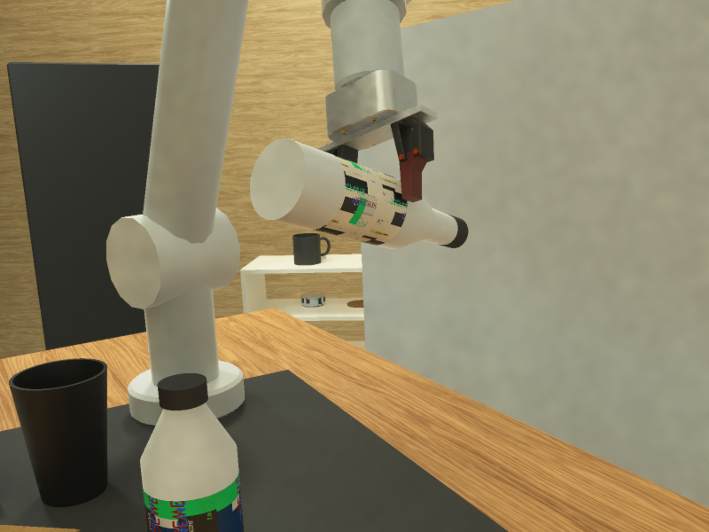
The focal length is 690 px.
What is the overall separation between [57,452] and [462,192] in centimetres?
69.2

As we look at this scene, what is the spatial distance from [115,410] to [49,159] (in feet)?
3.738

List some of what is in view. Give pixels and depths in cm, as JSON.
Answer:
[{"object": "bottle", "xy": [190, 464], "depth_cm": 41.4}, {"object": "cup", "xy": [65, 427], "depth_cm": 57.6}]

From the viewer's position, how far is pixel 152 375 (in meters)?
0.779

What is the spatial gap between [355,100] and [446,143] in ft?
1.710

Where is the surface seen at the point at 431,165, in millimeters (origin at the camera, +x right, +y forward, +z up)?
(124, 1119, 163)

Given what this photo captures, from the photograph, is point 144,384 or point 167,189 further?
point 144,384

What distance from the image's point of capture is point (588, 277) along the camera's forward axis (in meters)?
0.878

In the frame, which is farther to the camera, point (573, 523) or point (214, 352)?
point (214, 352)

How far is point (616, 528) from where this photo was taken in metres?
0.536

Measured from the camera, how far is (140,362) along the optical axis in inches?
38.57

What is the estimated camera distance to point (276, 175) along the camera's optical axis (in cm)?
49.7

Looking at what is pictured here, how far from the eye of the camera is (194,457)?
0.416m

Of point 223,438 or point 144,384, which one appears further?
point 144,384

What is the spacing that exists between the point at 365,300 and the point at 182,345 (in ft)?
2.085

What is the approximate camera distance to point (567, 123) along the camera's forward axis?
871 millimetres

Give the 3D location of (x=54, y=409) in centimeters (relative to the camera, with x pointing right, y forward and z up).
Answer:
(-24.8, 56.9, -11.8)

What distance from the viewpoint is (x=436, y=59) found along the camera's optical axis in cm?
107.1
